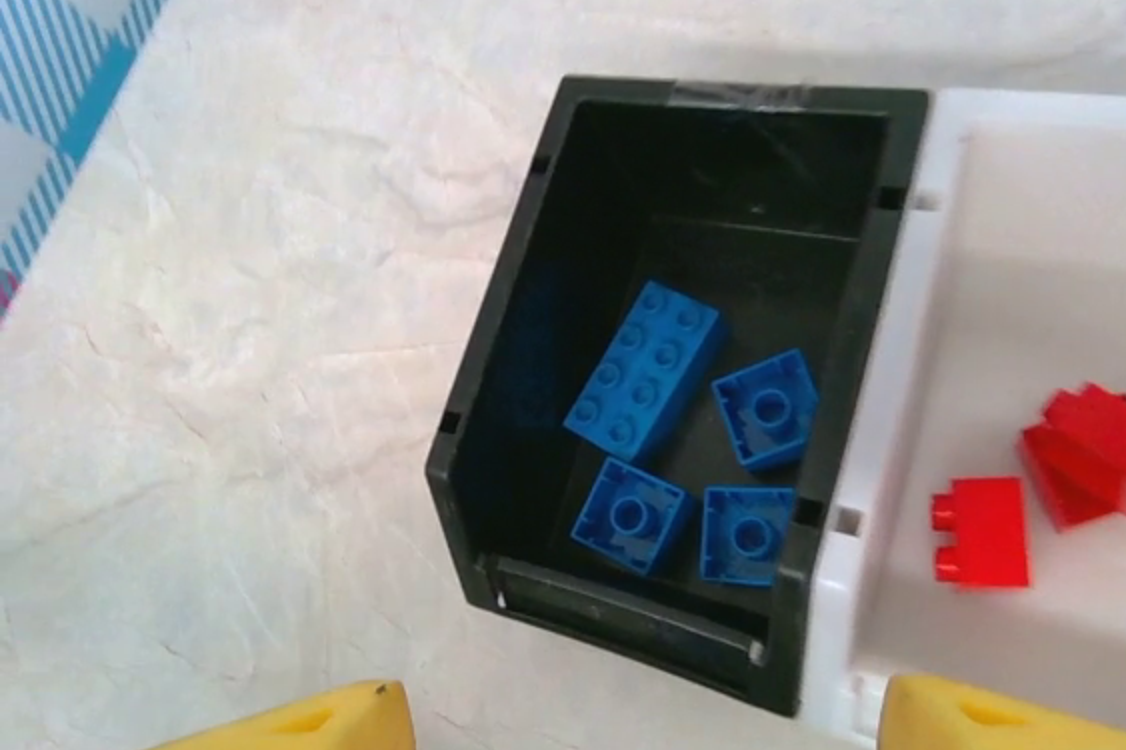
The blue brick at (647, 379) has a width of 3.6 centimeters.
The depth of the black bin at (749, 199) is 29.0 centimeters.
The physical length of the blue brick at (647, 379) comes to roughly 6.2 centimeters.
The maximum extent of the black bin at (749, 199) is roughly 18.1 centimeters.
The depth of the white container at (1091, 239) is 24.4 centimeters.
